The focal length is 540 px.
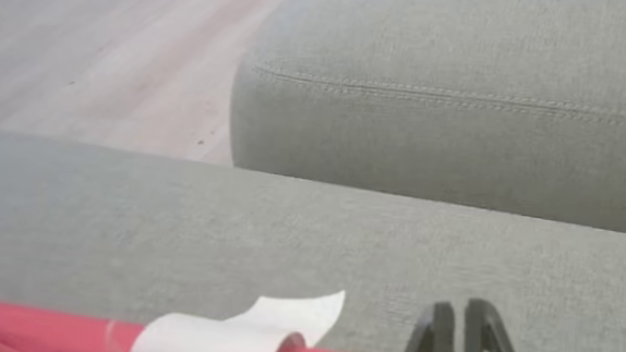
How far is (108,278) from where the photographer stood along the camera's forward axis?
25.9cm

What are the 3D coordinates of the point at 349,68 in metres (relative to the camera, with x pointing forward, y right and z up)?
(0.462, 0.031, 0.086)

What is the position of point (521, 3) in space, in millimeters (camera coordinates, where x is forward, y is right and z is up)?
(455, 174, 147)

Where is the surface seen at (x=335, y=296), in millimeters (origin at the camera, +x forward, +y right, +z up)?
(226, 8, -50)

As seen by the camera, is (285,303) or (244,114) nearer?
(285,303)

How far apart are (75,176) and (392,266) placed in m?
0.209

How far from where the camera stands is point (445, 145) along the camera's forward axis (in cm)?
42.4

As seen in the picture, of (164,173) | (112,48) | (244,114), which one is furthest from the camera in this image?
(112,48)

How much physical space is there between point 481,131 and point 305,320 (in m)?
0.253

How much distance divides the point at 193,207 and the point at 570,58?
0.293 meters

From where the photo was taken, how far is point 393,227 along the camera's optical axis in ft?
0.877

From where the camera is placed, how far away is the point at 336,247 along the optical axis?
25.6 cm

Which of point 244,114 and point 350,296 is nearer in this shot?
point 350,296

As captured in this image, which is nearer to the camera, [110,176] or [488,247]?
[488,247]

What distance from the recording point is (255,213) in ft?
0.964

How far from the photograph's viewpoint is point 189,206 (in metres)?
0.308

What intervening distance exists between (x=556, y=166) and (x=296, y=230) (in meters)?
0.223

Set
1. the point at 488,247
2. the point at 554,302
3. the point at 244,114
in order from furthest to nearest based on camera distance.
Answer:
1. the point at 244,114
2. the point at 488,247
3. the point at 554,302

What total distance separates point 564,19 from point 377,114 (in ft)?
0.559

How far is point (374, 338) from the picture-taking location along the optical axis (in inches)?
7.95

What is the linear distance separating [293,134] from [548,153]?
21.3cm

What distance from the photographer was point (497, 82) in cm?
40.9

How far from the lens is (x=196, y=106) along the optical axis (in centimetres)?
115.9
